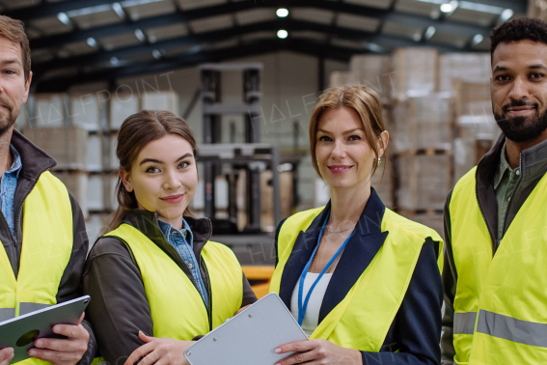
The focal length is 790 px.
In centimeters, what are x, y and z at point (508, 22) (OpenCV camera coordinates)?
(60, -41, 204)

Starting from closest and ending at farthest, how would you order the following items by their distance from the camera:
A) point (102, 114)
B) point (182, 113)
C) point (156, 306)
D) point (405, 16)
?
point (156, 306)
point (102, 114)
point (405, 16)
point (182, 113)

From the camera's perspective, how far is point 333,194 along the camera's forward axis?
211cm

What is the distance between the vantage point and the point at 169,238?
1.98 metres

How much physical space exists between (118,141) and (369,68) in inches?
458

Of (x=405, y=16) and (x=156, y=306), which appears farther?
(x=405, y=16)

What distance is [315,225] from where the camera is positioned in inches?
82.8

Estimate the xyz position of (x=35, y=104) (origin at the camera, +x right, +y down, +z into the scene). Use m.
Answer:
(-5.21, -1.69, 16.98)

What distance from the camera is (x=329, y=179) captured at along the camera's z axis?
203cm

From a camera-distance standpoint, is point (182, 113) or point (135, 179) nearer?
point (135, 179)

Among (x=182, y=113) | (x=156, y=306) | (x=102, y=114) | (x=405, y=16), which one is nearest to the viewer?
(x=156, y=306)

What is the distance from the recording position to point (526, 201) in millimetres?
1950

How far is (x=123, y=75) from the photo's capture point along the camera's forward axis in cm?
2554

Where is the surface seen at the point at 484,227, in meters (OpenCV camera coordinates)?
(0.54, 0.12, 2.04)

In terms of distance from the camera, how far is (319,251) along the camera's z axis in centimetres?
206

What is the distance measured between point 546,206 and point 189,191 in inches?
34.3

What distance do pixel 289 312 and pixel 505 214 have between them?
0.63m

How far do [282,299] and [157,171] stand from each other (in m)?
0.45

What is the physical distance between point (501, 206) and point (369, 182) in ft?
1.14

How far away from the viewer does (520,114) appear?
198cm

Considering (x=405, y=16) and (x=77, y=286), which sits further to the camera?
(x=405, y=16)

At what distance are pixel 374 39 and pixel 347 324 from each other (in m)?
23.0

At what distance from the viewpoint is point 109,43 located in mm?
23500
